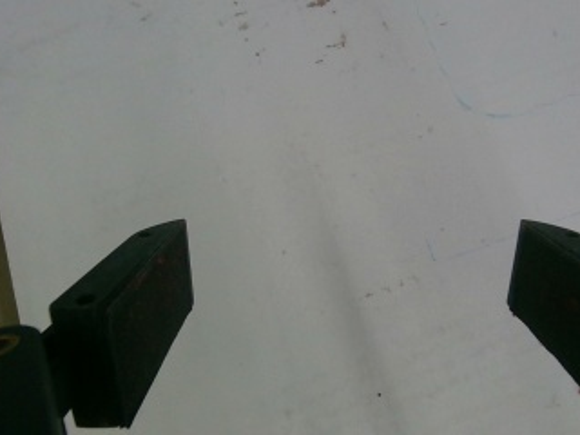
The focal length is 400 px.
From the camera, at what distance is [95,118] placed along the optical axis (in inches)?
10.37

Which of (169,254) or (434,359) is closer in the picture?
(169,254)

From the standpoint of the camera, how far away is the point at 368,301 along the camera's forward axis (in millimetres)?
232

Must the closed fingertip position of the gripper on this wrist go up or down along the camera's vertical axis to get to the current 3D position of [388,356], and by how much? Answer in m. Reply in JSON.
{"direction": "down", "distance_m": 0.074}

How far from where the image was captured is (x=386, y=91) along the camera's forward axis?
9.94 inches

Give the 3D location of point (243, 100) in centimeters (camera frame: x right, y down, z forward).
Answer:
(-3.0, -7.6, 25.8)

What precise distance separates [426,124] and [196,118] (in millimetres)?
148

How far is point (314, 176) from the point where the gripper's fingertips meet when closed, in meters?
0.139

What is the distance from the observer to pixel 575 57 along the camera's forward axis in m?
0.248

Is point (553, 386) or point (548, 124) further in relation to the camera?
point (548, 124)

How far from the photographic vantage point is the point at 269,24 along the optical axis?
26.6 cm

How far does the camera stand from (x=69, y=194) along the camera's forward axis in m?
0.256

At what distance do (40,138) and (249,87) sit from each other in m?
0.139

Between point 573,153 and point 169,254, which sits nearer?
point 169,254

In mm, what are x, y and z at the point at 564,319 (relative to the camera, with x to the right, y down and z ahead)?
(57, 21, 78)

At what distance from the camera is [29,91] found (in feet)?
0.885

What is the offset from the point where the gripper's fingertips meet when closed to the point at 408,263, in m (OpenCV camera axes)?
(0.056, 0.021, 0.122)

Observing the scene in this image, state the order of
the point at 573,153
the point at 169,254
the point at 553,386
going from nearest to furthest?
1. the point at 169,254
2. the point at 553,386
3. the point at 573,153

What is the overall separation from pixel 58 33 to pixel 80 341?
0.284 meters

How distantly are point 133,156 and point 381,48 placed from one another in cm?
17.7

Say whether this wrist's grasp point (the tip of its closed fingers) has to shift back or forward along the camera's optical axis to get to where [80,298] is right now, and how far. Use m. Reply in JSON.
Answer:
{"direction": "back", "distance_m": 0.044}

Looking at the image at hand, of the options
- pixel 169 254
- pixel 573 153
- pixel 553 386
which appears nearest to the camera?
pixel 169 254

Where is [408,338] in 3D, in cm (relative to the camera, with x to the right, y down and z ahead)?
(7.0, 7.1, 22.7)

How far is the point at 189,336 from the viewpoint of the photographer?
237 millimetres

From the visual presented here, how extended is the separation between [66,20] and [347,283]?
25.9cm

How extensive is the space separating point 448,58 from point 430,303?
0.159m

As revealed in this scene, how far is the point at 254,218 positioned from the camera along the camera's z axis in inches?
9.65
